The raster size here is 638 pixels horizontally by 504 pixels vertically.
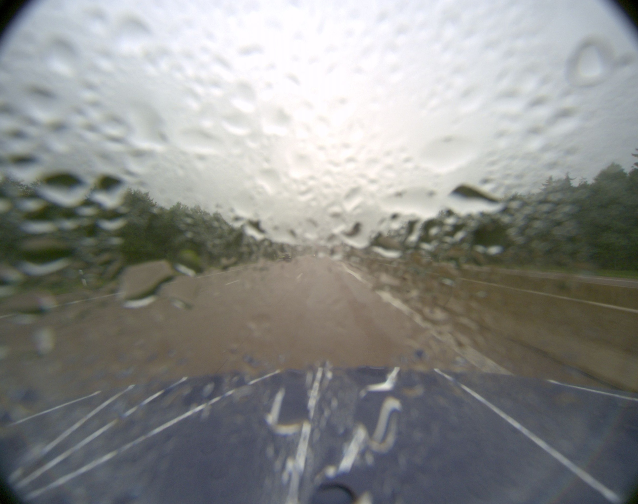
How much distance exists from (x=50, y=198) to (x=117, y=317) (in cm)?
4223

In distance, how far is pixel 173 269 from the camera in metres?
37.8

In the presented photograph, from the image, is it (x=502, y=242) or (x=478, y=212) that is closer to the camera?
(x=502, y=242)

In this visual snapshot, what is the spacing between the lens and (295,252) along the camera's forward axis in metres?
48.0

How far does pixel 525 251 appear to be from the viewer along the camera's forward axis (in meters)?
45.9

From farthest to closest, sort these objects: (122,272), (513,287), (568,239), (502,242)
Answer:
1. (502,242)
2. (568,239)
3. (122,272)
4. (513,287)

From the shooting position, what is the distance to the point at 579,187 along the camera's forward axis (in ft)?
153

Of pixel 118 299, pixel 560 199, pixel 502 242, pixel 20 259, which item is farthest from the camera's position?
pixel 502 242

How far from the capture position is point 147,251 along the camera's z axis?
31681 millimetres

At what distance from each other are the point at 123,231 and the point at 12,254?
12805 millimetres

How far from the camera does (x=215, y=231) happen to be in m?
55.6

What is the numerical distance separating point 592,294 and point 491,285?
8.80 feet

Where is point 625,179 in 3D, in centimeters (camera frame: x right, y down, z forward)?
(4604, -1083, 3365)

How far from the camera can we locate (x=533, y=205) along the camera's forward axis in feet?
153

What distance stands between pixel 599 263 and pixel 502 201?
1047 inches

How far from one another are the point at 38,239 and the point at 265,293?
25.4 meters

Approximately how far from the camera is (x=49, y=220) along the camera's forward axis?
945 inches

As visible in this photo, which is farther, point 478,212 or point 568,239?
point 478,212

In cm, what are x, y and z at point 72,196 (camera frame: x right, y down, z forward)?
(-3664, -828, 3407)

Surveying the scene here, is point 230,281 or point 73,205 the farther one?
point 73,205

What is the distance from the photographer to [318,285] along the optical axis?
10846 mm

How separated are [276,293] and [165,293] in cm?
535

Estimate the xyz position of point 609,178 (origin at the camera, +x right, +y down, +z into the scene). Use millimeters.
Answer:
(56034, -14114, 43166)
